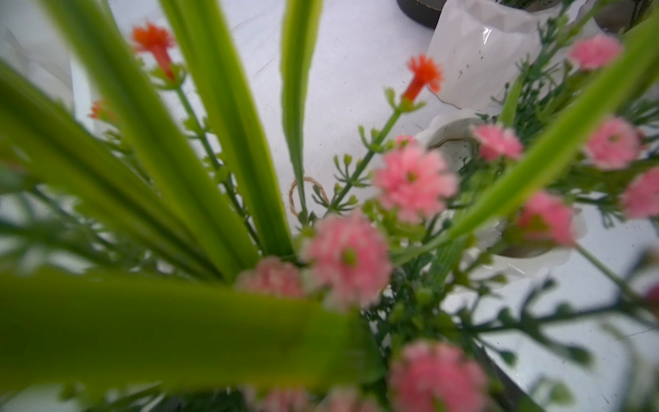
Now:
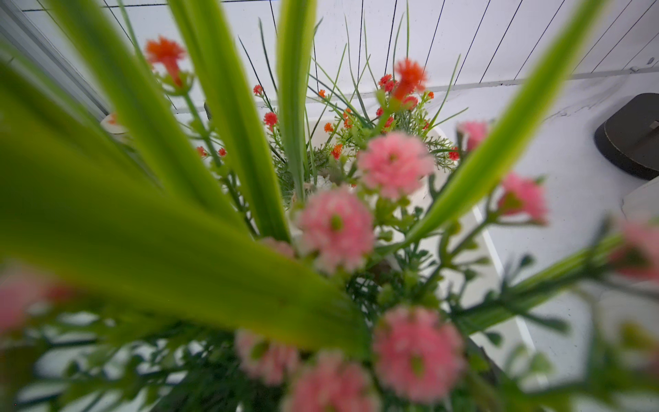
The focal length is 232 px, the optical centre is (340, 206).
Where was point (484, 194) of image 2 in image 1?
moved
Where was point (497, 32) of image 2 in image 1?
out of view
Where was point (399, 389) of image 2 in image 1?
moved
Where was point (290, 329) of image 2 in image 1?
moved
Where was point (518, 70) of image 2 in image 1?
out of view
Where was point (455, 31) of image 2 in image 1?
out of view
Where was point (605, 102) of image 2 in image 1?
out of view
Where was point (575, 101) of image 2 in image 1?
out of view
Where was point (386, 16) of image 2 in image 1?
out of view
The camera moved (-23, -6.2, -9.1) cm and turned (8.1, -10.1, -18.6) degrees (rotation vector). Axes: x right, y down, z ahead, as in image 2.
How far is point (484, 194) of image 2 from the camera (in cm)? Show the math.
Match in image 1: it moved, so can't triangulate
Estimated depth ≈ 5.8 cm
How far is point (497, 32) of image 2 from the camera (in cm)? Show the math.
Match in image 1: out of view, so can't triangulate
Estimated depth ≈ 40.4 cm
